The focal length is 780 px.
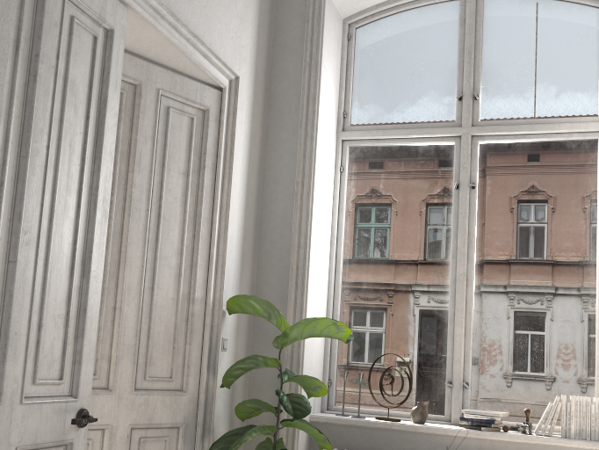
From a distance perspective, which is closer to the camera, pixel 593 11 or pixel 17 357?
pixel 17 357

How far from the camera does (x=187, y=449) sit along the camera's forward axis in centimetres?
416

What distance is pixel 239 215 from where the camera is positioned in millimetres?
4782

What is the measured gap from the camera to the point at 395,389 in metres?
5.15

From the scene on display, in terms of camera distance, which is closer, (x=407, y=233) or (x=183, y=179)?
(x=183, y=179)

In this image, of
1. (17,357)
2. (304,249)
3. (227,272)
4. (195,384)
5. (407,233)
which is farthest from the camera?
(407,233)

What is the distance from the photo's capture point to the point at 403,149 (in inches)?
214

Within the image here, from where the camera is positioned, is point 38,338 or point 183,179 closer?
point 38,338

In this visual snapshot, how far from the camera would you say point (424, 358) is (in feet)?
16.8

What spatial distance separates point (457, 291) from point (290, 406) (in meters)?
1.56

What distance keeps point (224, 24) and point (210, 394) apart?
213cm

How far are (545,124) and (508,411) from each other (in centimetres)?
185

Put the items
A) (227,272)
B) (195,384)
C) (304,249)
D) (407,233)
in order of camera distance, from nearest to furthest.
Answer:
1. (195,384)
2. (227,272)
3. (304,249)
4. (407,233)

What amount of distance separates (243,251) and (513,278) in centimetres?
174

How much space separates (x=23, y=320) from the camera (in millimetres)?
2809

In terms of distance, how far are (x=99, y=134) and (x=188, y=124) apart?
1.07m

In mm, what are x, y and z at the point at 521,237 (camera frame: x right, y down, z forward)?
(1422, 84, 5098)

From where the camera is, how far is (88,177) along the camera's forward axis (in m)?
3.26

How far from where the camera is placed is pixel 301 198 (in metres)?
5.04

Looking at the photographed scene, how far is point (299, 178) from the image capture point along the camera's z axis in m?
5.05

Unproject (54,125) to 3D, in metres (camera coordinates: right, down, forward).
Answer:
(-0.96, -0.39, 3.03)

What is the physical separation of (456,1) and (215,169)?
225cm

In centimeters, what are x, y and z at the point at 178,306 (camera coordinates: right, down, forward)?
(-66, 44, 420)
